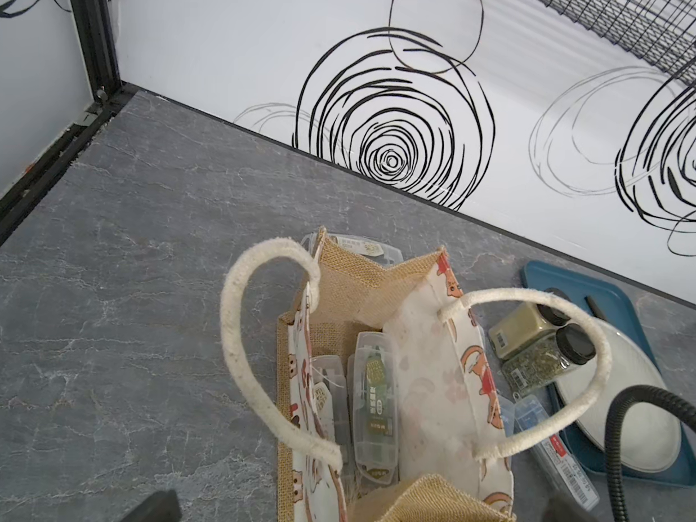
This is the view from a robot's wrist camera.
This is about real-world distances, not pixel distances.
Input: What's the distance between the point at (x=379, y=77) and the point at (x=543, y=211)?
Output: Just about 35.3 cm.
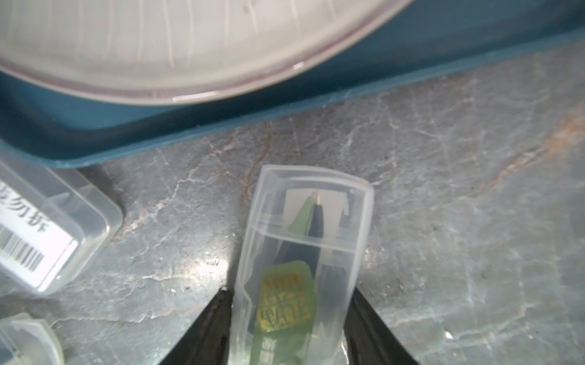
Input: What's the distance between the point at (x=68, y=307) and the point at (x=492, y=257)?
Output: Just about 20.5 cm.
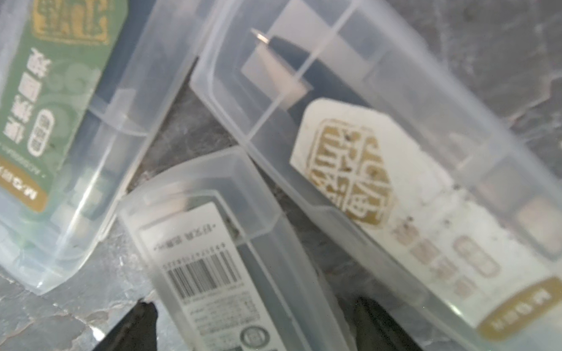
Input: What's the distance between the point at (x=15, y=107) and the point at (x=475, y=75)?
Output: Just about 12.4 cm.
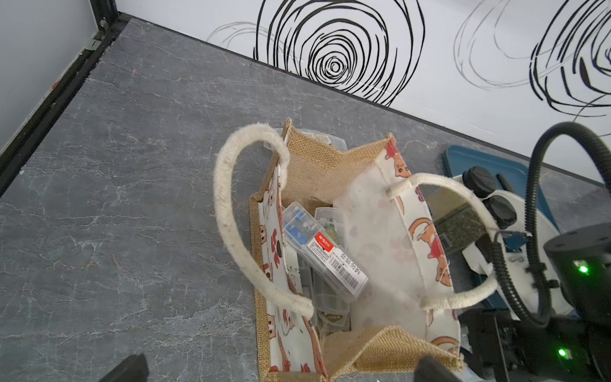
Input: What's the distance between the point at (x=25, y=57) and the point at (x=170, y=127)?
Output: Just about 20.9 cm.
